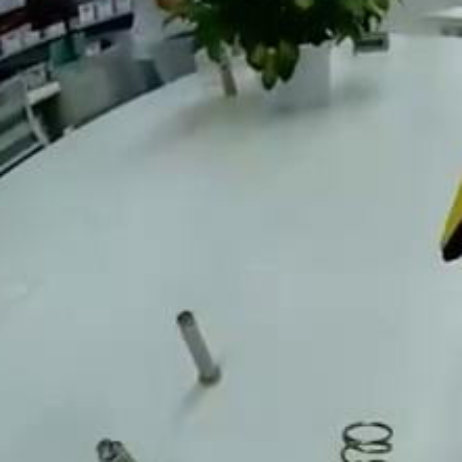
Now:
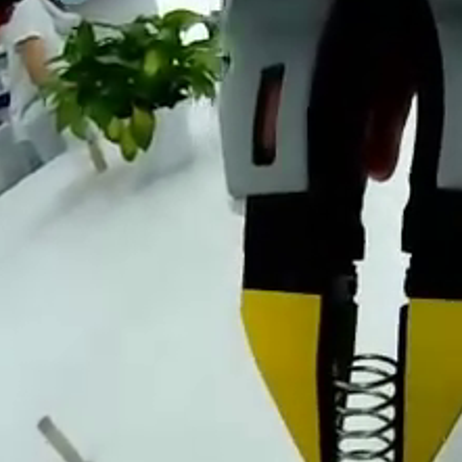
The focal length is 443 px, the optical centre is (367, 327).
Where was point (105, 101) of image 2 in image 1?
[252, 28]
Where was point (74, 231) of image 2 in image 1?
[202, 147]
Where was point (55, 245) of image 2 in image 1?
[182, 157]
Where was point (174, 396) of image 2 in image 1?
[319, 312]
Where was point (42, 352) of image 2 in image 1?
[169, 252]
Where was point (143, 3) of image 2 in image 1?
out of view
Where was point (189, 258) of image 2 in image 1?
[332, 188]
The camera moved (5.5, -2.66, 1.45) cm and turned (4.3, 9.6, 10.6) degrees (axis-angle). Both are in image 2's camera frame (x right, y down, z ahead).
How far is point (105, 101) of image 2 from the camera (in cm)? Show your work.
Match in image 1: (252, 28)
Lens distortion: too large to triangulate
Depth ≈ 55.5 cm
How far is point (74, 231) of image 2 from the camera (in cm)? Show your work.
Match in image 1: (202, 147)
Lens distortion: too large to triangulate
Depth ≈ 58.2 cm
